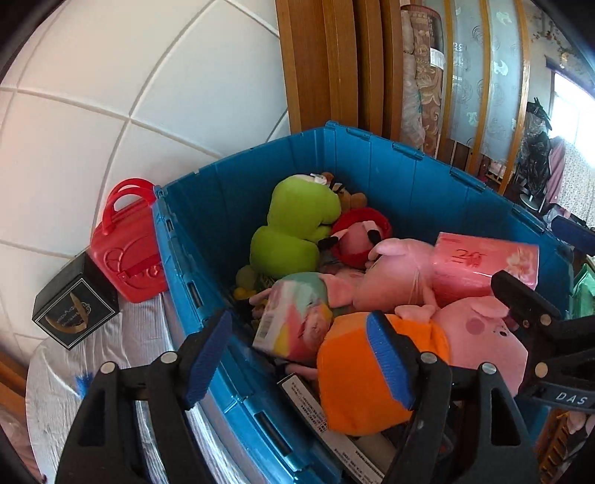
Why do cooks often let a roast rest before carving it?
Resting helps the meat hold on to its juices when it is cut.

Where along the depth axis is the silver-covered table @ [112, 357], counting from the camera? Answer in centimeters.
40.5 centimeters

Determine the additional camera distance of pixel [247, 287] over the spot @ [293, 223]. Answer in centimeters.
7.9 centimeters

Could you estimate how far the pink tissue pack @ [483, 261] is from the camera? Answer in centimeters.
14.7 centimeters

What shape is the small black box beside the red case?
It is roughly a cube.

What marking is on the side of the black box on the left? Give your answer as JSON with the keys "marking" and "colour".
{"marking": "a curved emblem inside a thin border", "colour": "gold"}

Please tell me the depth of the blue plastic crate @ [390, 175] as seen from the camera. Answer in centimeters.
38.9 centimeters

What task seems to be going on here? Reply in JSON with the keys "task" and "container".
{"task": "picking up or putting away soft toys and boxes", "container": "blue plastic crate"}

